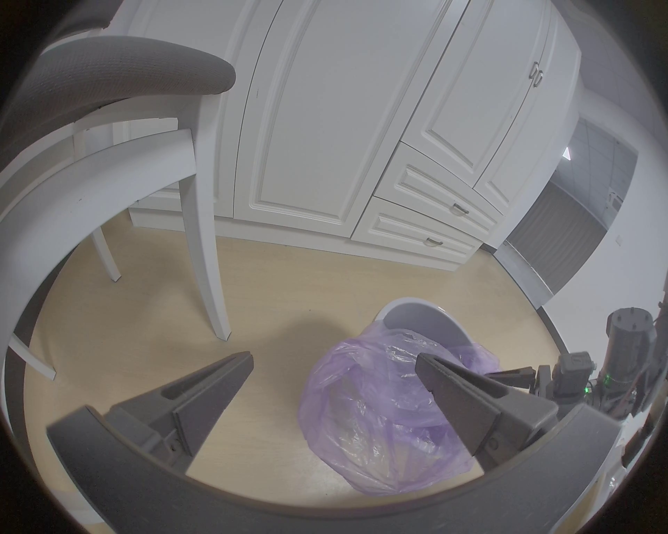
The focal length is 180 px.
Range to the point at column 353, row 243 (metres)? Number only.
0.688
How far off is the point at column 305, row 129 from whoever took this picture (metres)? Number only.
0.370
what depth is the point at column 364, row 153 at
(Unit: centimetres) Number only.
44.0
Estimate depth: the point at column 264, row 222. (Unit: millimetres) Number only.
539
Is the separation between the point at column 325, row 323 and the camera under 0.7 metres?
Yes
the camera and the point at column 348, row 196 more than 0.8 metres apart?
No
